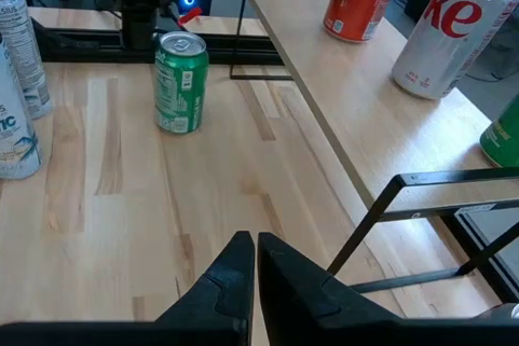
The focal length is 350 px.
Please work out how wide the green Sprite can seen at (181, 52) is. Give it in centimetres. around 6.1 centimetres
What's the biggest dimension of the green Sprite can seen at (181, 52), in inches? around 5.0 inches
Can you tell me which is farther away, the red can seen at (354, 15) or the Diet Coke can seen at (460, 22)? the red can
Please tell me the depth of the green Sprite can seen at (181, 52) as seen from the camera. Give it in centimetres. around 40.3 centimetres
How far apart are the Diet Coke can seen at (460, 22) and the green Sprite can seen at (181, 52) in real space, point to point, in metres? around 0.277 metres
